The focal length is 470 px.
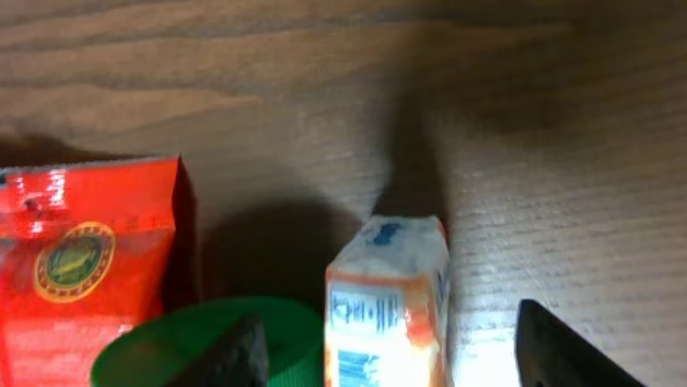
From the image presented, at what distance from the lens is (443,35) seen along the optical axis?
14.0 centimetres

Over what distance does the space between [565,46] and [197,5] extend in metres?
0.122

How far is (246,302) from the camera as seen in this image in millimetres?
170

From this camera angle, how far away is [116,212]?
0.175 metres

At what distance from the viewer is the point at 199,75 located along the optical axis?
168 mm

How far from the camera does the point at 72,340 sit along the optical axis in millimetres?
164

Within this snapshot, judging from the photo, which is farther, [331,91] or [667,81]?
[331,91]

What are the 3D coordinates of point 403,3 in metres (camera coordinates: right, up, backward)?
(0.019, 0.059, -0.142)

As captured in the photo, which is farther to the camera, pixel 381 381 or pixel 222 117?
pixel 222 117

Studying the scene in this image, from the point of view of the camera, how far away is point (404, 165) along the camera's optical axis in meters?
0.151

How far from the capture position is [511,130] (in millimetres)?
139

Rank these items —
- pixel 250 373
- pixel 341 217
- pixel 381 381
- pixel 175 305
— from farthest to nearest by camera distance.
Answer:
pixel 175 305 → pixel 341 217 → pixel 381 381 → pixel 250 373

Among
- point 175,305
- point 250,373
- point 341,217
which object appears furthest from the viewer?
point 175,305

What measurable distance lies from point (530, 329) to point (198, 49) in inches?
5.50

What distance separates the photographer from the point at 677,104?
0.124 meters

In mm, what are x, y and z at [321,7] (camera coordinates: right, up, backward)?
(-7, 60, -150)

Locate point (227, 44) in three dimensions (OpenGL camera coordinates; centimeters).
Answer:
(-4.0, 5.1, -16.2)

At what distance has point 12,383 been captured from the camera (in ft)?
0.569

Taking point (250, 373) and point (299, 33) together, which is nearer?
point (250, 373)

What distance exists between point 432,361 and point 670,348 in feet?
0.276

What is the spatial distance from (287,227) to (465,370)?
0.078 m

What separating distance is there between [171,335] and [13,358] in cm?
6.5

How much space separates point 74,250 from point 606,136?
0.594 feet
